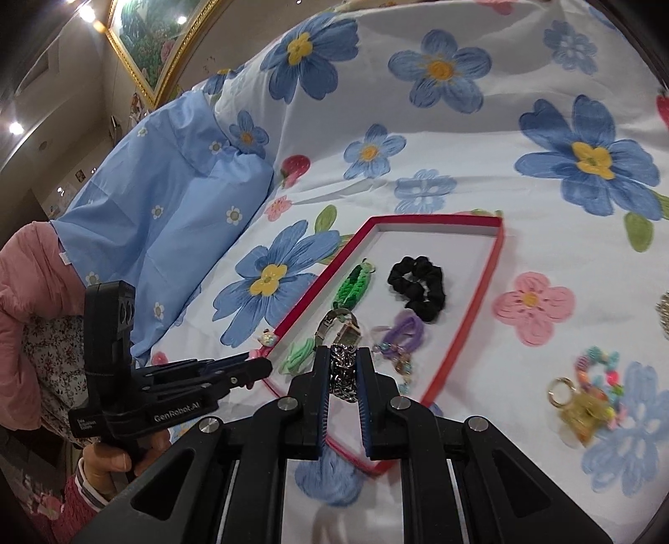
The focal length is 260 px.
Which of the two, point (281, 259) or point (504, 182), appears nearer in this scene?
point (504, 182)

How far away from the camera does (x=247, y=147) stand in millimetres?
663

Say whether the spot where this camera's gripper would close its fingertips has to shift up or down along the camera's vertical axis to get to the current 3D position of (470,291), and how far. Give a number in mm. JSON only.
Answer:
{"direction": "up", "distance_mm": 32}

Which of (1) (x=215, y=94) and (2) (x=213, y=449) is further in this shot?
(1) (x=215, y=94)

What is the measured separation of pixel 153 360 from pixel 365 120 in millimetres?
680

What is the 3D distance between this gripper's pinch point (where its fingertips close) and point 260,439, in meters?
0.074

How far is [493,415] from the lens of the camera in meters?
0.152

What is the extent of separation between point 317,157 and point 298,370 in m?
0.500

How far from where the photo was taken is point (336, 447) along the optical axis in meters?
0.175

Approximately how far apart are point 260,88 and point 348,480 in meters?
0.748

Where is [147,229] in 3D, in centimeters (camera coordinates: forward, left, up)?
(60.7, 58.3, 17.4)

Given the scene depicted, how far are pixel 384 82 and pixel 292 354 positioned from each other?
479mm

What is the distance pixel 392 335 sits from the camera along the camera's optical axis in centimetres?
23.9

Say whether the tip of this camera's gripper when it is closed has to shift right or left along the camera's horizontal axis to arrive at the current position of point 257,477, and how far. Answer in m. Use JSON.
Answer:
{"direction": "left", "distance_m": 0.020}

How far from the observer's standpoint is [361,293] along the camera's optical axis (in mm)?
321

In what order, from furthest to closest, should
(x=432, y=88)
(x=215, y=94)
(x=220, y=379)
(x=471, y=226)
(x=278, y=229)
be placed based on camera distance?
(x=215, y=94), (x=278, y=229), (x=432, y=88), (x=471, y=226), (x=220, y=379)

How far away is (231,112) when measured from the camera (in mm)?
585

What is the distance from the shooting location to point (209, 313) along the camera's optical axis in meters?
0.479

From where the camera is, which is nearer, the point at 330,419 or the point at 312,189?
the point at 330,419

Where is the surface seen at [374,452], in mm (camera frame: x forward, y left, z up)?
(62, -10, -47)

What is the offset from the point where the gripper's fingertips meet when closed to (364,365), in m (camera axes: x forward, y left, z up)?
(-0.028, -0.009, 0.004)

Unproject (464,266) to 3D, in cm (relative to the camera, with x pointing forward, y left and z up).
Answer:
(26.4, -13.9, 2.3)

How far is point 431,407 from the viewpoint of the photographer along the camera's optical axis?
0.605 ft

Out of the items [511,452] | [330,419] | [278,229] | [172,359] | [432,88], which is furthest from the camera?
[278,229]

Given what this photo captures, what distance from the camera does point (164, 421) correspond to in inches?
4.49

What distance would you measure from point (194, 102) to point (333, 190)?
2.238 feet

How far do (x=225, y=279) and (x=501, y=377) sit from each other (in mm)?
534
